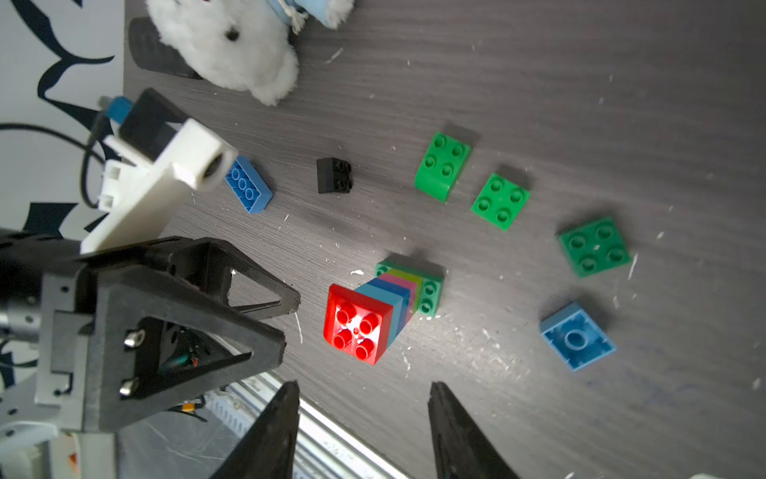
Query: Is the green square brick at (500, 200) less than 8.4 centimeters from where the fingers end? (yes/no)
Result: No.
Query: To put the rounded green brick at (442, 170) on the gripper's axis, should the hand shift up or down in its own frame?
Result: Up.
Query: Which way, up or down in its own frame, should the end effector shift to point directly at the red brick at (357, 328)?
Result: Down.
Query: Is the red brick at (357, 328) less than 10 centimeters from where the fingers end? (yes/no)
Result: Yes.
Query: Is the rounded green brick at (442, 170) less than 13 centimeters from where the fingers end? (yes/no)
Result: No.
